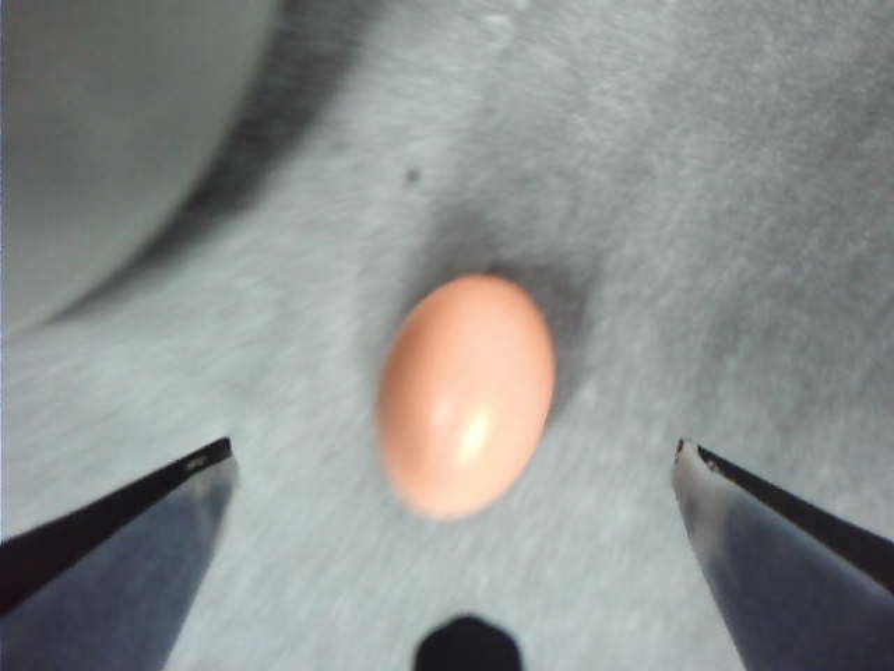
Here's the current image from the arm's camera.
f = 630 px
Prompt: Hey, how wide's the egg?
Response: Around 4.1 cm.

Prompt: Okay, and how long is the egg?
Response: Around 6.1 cm.

Prompt: How far is the egg from where the picture was taken?
Response: Around 14.6 cm.

